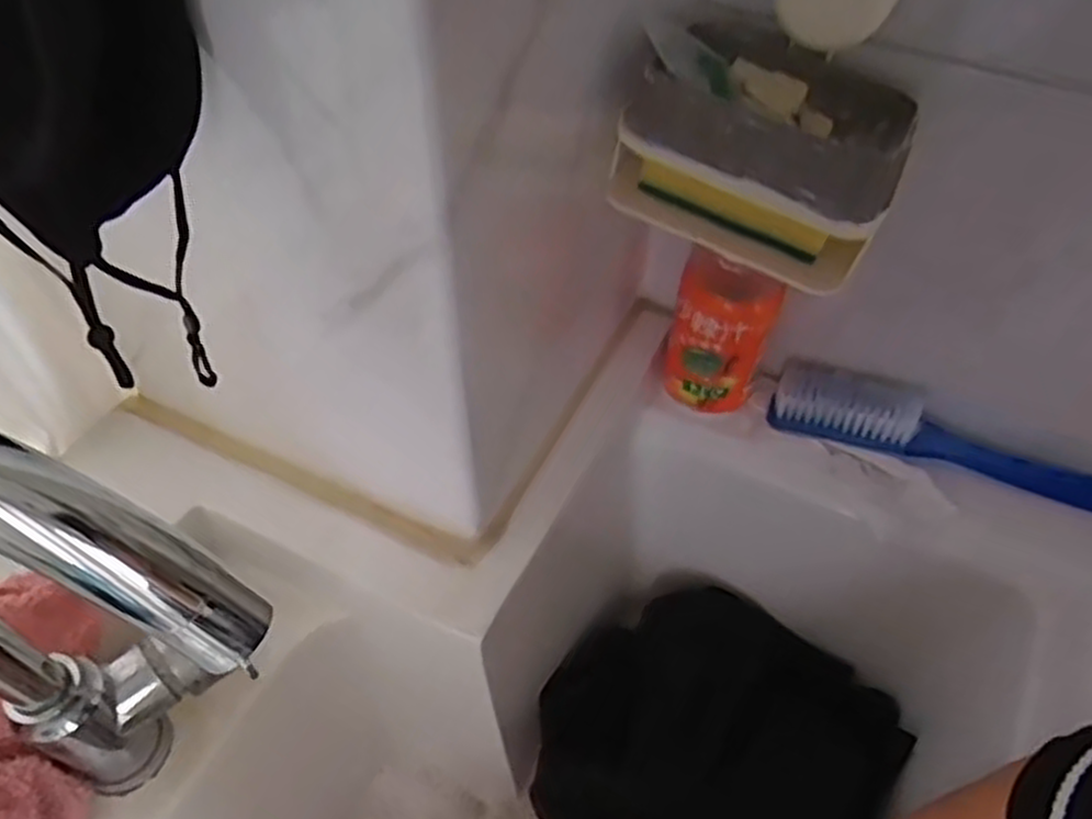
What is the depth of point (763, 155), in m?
0.35
